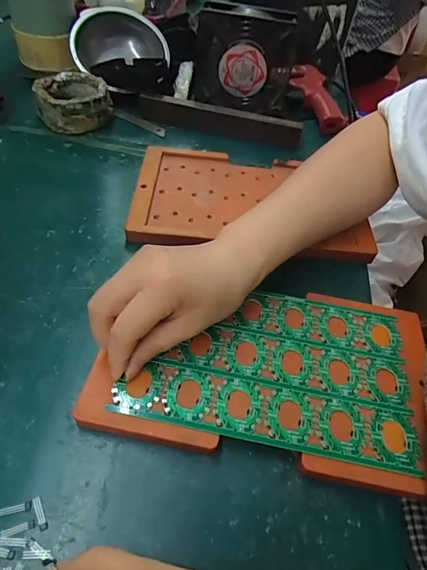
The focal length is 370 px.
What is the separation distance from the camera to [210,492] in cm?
22.8

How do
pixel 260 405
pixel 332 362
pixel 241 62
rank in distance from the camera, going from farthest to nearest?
pixel 241 62 → pixel 332 362 → pixel 260 405

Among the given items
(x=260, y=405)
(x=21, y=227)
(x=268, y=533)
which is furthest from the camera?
(x=21, y=227)

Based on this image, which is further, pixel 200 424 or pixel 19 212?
pixel 19 212

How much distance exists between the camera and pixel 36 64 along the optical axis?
51.6cm

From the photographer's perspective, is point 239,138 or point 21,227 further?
point 239,138

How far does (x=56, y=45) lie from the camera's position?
507 mm

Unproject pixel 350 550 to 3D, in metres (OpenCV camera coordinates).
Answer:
(0.079, 0.153, 0.214)

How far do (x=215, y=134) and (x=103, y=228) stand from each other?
0.687 ft

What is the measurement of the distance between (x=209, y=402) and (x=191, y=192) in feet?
0.738

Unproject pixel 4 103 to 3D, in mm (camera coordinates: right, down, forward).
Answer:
(-257, -223, 457)

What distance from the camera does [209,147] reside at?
18.93 inches

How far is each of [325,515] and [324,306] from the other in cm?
14.8

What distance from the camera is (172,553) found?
8.18 inches

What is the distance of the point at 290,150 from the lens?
0.478 m

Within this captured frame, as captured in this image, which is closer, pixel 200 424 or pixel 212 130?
pixel 200 424

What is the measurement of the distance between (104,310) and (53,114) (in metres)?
0.315

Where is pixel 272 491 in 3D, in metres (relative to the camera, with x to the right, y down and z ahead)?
(0.037, 0.128, 0.230)

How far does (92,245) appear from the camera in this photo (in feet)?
1.134

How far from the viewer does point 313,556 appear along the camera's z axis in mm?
211

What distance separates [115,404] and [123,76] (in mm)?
425

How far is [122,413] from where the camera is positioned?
0.237 m

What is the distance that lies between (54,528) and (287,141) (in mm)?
451
